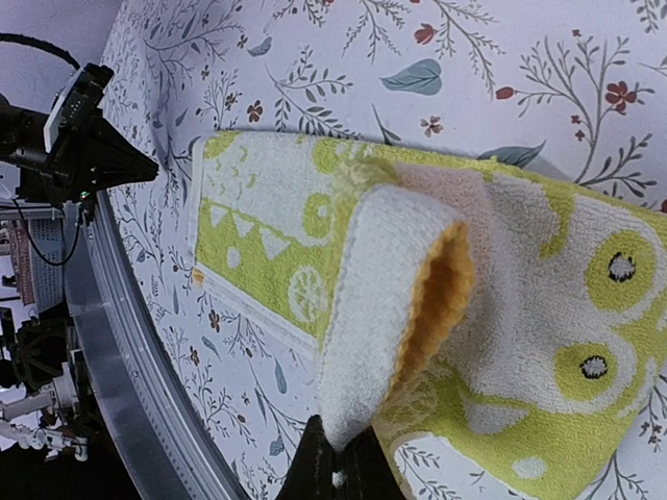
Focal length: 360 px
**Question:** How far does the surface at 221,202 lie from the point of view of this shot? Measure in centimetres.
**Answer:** Estimated at 25.2 cm.

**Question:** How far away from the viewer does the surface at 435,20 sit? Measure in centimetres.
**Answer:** It's about 14.6 cm away.

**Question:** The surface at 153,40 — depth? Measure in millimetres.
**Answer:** Approximately 357 mm.

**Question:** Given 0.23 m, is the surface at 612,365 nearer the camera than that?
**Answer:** yep

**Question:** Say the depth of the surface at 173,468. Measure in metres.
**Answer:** I'd estimate 0.407 m.

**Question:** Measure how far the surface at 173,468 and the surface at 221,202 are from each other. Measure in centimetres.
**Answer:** It's about 41.1 cm.

